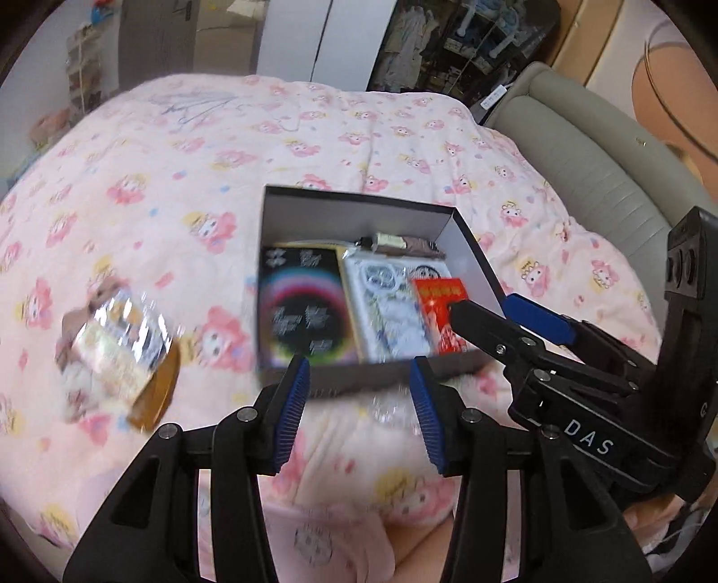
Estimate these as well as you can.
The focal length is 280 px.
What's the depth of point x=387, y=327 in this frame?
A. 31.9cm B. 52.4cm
A
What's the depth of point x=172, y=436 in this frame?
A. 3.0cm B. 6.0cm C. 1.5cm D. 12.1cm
B
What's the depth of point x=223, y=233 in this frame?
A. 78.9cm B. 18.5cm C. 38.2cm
C
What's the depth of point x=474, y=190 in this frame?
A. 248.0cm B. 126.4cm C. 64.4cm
C
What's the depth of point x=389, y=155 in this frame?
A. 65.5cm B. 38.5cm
A
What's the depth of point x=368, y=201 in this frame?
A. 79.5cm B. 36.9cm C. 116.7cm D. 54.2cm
B
